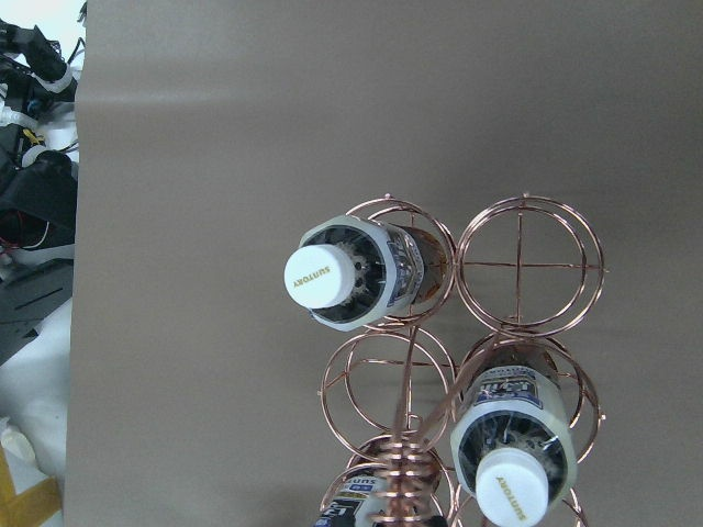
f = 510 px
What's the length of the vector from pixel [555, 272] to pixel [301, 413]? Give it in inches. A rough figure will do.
11 inches

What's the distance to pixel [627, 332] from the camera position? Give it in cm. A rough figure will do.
48 centimeters

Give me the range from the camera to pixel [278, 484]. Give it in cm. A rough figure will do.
51 centimeters

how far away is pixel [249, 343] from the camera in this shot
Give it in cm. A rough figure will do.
52 centimeters

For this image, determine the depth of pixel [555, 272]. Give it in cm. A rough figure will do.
49 centimeters

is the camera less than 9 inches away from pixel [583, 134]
No

